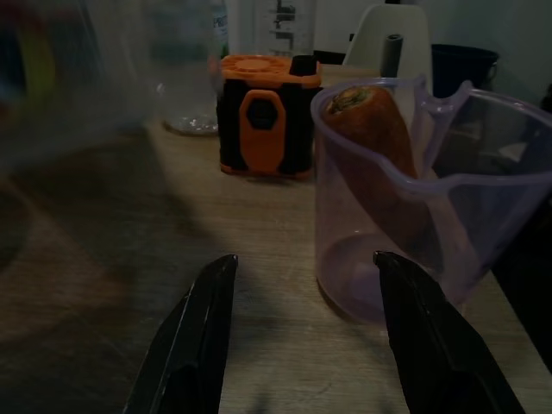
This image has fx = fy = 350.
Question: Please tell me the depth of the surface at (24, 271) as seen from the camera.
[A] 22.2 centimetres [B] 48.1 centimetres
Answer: [A]

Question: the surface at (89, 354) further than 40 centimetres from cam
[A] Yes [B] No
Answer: [B]

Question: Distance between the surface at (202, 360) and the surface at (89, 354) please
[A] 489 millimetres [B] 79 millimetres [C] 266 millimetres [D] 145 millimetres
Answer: [D]

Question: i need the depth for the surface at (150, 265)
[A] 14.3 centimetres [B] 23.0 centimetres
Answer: [B]

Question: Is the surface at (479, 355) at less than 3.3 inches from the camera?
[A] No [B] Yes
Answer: [B]

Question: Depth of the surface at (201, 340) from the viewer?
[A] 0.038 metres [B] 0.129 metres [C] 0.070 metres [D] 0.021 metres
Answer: [C]

